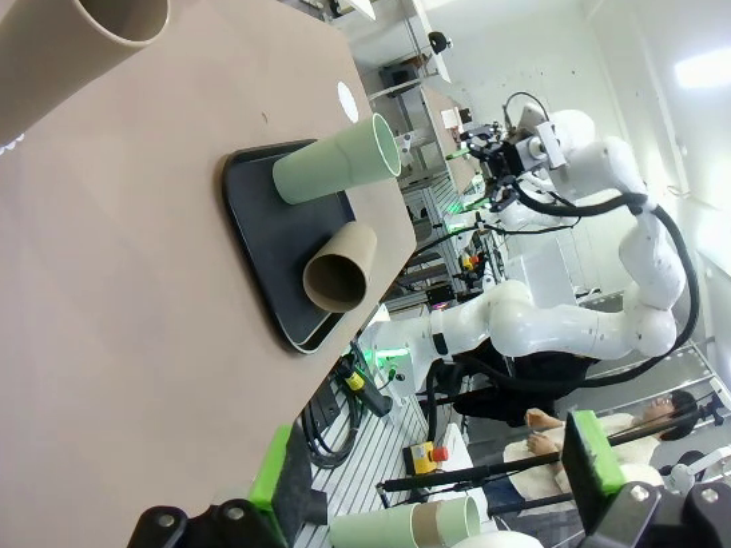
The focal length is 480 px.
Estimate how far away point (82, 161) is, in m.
0.326
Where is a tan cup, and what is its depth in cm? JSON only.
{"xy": [336, 276], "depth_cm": 68.9}
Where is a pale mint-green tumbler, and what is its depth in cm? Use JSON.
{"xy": [360, 155], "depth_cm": 58.3}
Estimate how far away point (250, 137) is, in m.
0.599
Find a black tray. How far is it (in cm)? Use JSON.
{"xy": [279, 234], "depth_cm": 61.1}
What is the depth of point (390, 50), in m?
4.285
